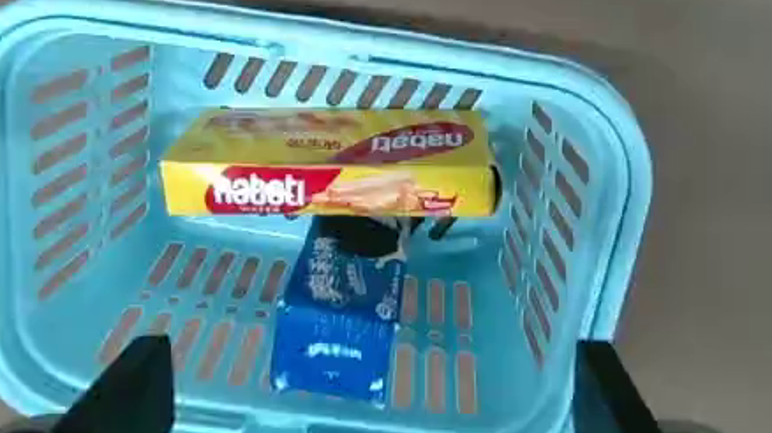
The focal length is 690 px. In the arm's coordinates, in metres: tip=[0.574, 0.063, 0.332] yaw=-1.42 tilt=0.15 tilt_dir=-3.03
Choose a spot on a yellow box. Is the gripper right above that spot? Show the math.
Yellow box: pixel (413, 162)
Where the gripper would land: (412, 68)
Gap right in the image ≈ 0.002 m
Gap up in the image ≈ -0.041 m
Image right, in the arm's axes = (cos(yaw), sin(yaw)) = (cos(-1.42), sin(-1.42)) = (0.150, -0.989)
Image up, in the arm's axes = (-sin(yaw), cos(yaw)) = (0.989, 0.150)
Move = gap right * image right + gap up * image up = 0.002 * (0.150, -0.989) + (-0.041) * (0.989, 0.150) = (-0.040, -0.008) m
Goal = tip + move = (0.574, 0.063) + (-0.040, -0.008) = (0.534, 0.055) m
Distance to move = sqrt((-0.040)^2 + (-0.008)^2) = 0.041 m
Lined up (within 0.02 m)? 0.041 >= 0.02, so no
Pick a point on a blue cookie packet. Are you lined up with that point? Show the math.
Blue cookie packet: pixel (337, 307)
Where the gripper would land: (412, 68)
Gap right in the image ≈ -0.034 m
Gap up in the image ≈ -0.089 m
Image right, in the arm's axes = (cos(yaw), sin(yaw)) = (cos(-1.42), sin(-1.42)) = (0.150, -0.989)
Image up, in the arm's axes = (-sin(yaw), cos(yaw)) = (0.989, 0.150)
Move = gap right * image right + gap up * image up = -0.034 * (0.150, -0.989) + (-0.089) * (0.989, 0.150) = (-0.093, 0.020) m
Goal = tip + move = (0.574, 0.063) + (-0.093, 0.020) = (0.481, 0.083) m
Distance to move = sqrt((-0.093)^2 + 0.020^2) = 0.095 m
Lined up (within 0.02 m)? 0.095 >= 0.02, so no
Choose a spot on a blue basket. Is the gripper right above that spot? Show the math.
Blue basket: pixel (76, 83)
Where the gripper would land: (412, 68)
Gap right in the image ≈ -0.183 m
Gap up in the image ≈ 0.013 m (as if seen from straight overhead; perspective puts the point's pixel below the landing spot)
Image right, in the arm's axes = (cos(yaw), sin(yaw)) = (cos(-1.42), sin(-1.42)) = (0.150, -0.989)
Image up, in the arm's axes = (-sin(yaw), cos(yaw)) = (0.989, 0.150)
Move = gap right * image right + gap up * image up = -0.183 * (0.150, -0.989) + 0.013 * (0.989, 0.150) = (-0.015, 0.183) m
Goal = tip + move = (0.574, 0.063) + (-0.015, 0.183) = (0.559, 0.246) m
Distance to move = sqrt((-0.015)^2 + 0.183^2) = 0.184 m
Lined up (within 0.02 m)? 0.184 >= 0.02, so no
